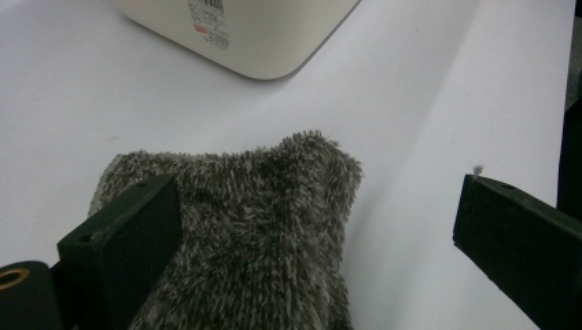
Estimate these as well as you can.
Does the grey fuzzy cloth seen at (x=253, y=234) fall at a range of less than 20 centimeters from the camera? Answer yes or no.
yes

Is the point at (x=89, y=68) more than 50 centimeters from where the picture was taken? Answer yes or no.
no

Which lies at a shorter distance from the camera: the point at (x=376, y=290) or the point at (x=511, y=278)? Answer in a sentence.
The nearer one is the point at (x=511, y=278).

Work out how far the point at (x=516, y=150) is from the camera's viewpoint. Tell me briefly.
19.6 centimeters or so.

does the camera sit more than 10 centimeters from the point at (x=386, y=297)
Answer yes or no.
yes

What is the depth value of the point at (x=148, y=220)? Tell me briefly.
Depth: 7.4 centimeters.

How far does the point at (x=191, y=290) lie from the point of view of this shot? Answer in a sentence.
The depth is 10.5 centimeters.

